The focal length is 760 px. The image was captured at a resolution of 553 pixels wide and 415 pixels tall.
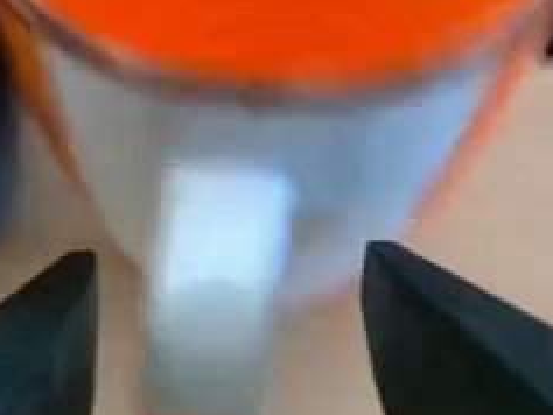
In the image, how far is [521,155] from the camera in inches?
8.15

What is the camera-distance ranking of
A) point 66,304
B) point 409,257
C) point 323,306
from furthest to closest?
1. point 323,306
2. point 409,257
3. point 66,304

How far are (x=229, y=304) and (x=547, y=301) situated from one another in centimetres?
11.7

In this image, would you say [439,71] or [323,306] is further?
[323,306]

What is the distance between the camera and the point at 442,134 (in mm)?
111

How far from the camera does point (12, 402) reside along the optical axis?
61 millimetres

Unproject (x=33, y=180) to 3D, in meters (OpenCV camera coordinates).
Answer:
(-0.064, -0.007, 0.192)

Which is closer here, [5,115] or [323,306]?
[5,115]

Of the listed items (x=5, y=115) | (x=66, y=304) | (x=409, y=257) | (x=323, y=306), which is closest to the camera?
(x=66, y=304)

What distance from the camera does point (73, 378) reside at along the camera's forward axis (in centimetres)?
8.3

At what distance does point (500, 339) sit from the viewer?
0.081m

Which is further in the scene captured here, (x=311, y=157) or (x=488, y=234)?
(x=488, y=234)

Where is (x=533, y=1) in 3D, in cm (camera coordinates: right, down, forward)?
(3.3, -2.7, 10.3)

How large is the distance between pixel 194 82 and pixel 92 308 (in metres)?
0.030

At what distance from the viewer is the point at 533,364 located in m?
0.076

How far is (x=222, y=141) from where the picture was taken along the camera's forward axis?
97mm

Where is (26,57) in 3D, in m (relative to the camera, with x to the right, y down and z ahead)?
(-0.035, -0.021, 0.101)

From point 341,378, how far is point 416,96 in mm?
94

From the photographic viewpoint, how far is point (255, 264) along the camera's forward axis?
0.096m

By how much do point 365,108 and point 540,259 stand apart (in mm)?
113

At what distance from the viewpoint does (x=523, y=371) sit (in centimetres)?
7.5

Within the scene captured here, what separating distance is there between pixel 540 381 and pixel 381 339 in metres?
0.032
